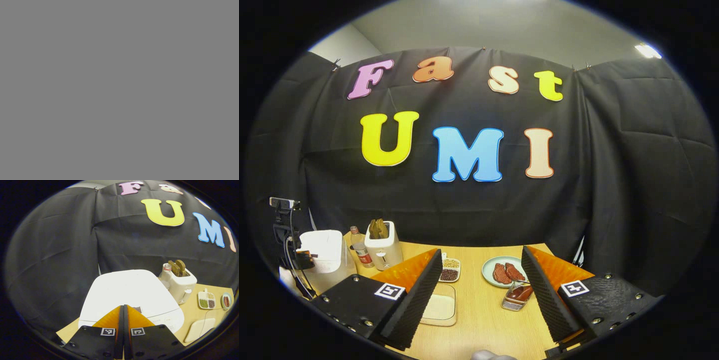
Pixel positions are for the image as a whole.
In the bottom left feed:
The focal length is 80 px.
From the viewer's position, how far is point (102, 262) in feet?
2.891

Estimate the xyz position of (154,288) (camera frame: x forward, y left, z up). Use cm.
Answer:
(22.6, -11.1, -6.6)

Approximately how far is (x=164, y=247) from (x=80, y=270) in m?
0.756

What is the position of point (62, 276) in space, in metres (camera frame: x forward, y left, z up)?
(0.544, 0.478, -0.061)

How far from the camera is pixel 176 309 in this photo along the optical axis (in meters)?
0.129

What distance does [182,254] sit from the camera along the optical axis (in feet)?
1.538

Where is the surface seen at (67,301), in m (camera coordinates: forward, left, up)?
(0.581, 0.501, -0.333)

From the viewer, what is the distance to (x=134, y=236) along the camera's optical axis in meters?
0.602

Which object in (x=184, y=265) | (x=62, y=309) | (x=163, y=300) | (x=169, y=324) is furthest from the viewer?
(x=62, y=309)

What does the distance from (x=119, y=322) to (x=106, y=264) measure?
2.645 ft

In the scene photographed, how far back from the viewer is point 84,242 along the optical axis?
25.54 inches

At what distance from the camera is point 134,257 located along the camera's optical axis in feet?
2.246

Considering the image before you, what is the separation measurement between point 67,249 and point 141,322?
2.317 ft

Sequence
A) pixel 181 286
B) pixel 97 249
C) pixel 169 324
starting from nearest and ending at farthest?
1. pixel 169 324
2. pixel 181 286
3. pixel 97 249

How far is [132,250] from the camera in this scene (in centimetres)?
66.3

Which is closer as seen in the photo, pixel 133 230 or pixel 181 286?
pixel 181 286

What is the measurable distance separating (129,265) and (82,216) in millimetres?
737

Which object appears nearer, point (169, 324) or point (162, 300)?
point (169, 324)

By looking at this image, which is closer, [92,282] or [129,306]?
[129,306]

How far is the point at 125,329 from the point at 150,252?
63.1 cm

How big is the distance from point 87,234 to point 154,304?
793mm

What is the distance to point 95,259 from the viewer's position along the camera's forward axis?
2.598 ft

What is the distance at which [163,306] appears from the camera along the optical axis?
153mm
